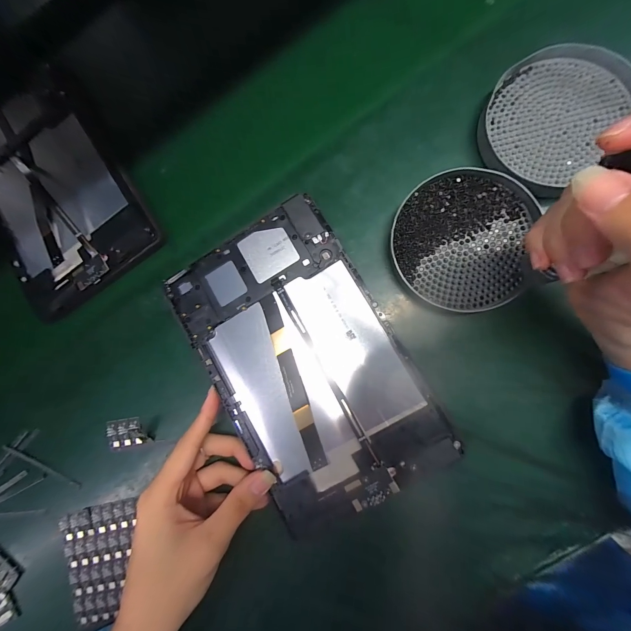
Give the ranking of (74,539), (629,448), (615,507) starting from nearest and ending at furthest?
1. (629,448)
2. (615,507)
3. (74,539)

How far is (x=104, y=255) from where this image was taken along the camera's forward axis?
28.8 centimetres

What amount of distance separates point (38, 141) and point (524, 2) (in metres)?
0.49

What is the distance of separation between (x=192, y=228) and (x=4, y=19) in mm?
555

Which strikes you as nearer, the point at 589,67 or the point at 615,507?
the point at 615,507

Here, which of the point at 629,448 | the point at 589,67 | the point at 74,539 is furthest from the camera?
the point at 74,539

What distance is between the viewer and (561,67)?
240 millimetres

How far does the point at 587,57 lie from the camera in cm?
23.2

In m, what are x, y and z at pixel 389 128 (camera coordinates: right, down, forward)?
(0.067, -0.171, 0.267)

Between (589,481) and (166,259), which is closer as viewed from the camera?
(589,481)

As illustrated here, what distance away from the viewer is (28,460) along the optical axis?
1.038ft

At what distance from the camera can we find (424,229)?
0.24m

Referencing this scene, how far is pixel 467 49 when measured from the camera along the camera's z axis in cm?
26.4

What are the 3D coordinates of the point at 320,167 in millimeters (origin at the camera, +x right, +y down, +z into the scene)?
(5, -137, 270)

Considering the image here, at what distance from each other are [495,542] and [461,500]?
37 millimetres

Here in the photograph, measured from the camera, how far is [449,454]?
217mm

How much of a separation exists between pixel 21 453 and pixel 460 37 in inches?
23.50

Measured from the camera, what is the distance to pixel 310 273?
243 mm

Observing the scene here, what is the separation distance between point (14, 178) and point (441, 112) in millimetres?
452

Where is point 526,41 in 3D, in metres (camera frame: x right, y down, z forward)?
(0.183, -0.238, 0.254)

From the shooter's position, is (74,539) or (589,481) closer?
(589,481)

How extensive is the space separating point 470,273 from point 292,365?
165mm

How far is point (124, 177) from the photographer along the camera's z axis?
29.6 cm
